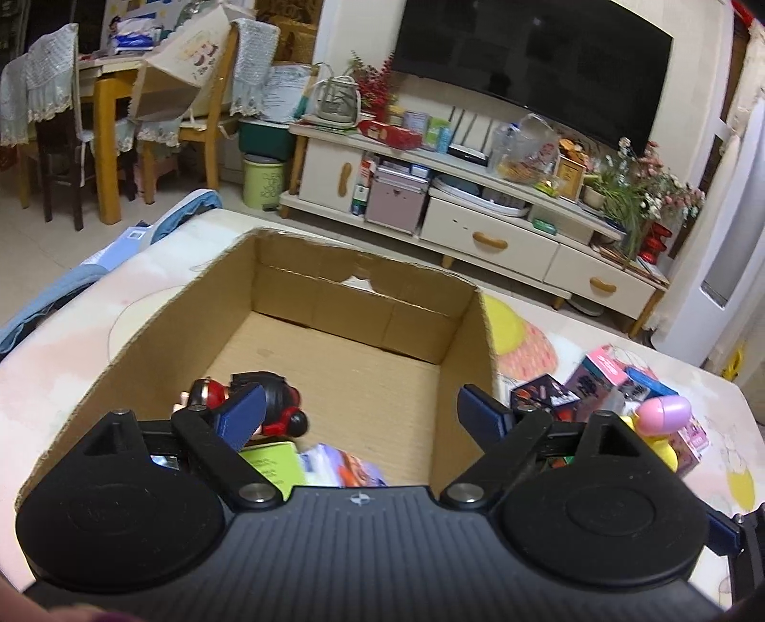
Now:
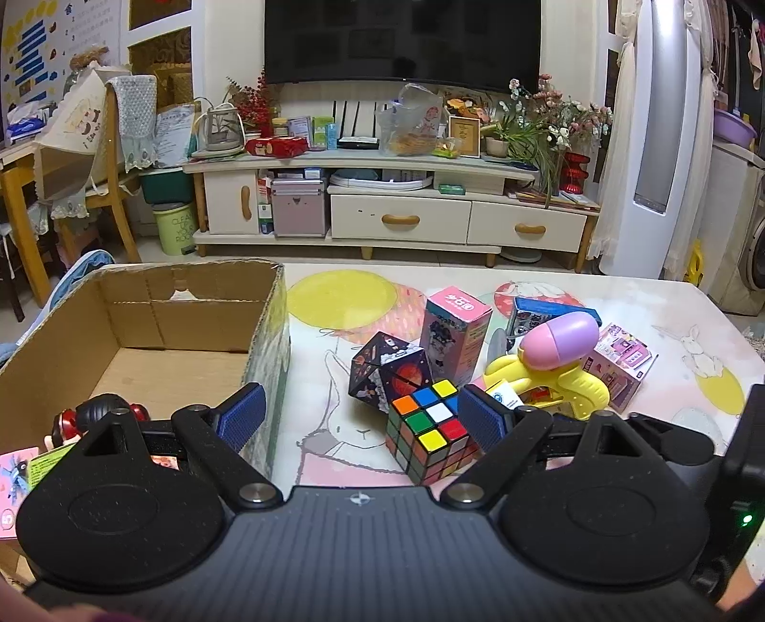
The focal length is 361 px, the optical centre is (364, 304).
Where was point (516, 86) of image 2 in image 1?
[626, 145]
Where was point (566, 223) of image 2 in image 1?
[635, 289]
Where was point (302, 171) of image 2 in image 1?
[409, 166]
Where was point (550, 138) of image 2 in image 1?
[644, 204]
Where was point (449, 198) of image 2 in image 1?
[539, 234]
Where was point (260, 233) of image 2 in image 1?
[349, 212]
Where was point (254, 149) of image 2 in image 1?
[367, 130]
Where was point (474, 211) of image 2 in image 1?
[559, 253]
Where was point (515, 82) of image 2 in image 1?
[626, 141]
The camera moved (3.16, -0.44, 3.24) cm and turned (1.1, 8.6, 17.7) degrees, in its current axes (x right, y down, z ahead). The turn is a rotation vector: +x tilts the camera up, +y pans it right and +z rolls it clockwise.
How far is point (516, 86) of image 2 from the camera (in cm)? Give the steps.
Same point in image 1: (626, 145)
Lens distortion: too large to triangulate
Depth by eye ≈ 117.8 cm
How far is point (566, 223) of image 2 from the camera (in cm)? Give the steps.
Same point in image 1: (635, 289)
Lens distortion: too large to triangulate
Depth by eye ≈ 127.9 cm
